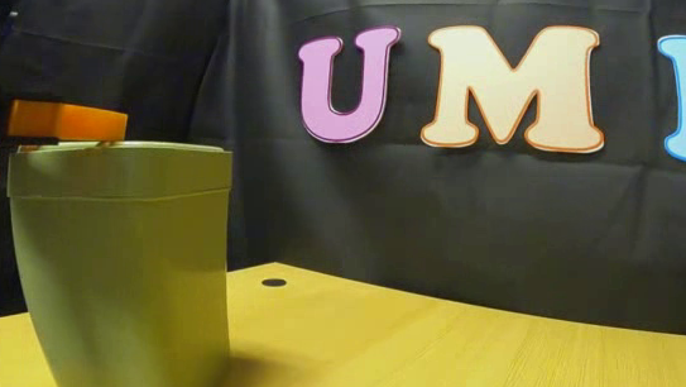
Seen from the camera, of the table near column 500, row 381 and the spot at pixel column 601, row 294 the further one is the spot at pixel column 601, row 294.
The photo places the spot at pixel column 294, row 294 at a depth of 76 cm.
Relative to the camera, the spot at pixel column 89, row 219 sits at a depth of 28 cm.
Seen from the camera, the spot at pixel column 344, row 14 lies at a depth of 95 cm.
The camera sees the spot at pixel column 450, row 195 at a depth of 77 cm.
